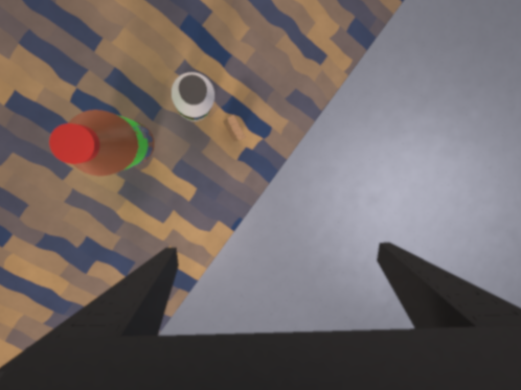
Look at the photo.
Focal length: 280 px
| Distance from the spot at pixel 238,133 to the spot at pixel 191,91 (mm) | 91 |
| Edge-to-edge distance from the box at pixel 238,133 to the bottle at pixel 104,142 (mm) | 103 |
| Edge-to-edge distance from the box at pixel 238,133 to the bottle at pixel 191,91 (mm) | 24 |
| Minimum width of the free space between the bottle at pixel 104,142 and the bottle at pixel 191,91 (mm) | 49 |
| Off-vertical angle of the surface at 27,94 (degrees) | 90 |
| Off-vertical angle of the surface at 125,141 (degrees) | 25 |
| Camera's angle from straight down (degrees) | 17 |
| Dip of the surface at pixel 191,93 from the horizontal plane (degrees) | 0 |
